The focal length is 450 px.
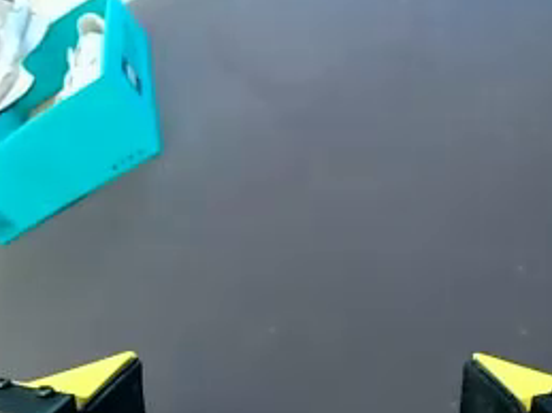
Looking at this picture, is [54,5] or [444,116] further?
[54,5]

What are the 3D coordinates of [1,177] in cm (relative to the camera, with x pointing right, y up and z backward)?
(-36.3, 3.5, -51.5)

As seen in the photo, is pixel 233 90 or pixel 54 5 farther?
pixel 54 5

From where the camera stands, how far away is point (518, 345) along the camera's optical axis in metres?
0.293

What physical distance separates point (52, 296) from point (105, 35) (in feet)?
1.129

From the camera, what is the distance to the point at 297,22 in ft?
2.153

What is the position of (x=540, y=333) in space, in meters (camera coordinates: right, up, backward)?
(0.199, -0.099, -0.291)

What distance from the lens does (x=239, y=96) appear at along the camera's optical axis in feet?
1.926

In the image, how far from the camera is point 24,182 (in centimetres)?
53.3

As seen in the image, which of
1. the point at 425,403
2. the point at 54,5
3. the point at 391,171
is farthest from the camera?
the point at 54,5

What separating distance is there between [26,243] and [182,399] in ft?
1.192

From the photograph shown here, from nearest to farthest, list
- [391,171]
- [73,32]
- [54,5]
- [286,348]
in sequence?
[286,348] < [391,171] < [73,32] < [54,5]

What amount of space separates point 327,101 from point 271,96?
0.262ft

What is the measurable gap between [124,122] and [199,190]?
13.2 cm

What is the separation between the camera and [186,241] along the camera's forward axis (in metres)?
0.470

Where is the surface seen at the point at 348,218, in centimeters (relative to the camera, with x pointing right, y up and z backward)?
(6.7, -1.1, -41.7)

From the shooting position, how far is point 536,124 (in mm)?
398

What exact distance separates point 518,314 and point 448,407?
91 millimetres

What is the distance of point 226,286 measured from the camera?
419 millimetres

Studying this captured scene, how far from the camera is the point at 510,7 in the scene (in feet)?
1.695

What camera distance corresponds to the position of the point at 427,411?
0.958 ft

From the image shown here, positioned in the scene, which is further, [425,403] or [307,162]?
[307,162]

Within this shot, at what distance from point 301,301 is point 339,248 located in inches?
2.35
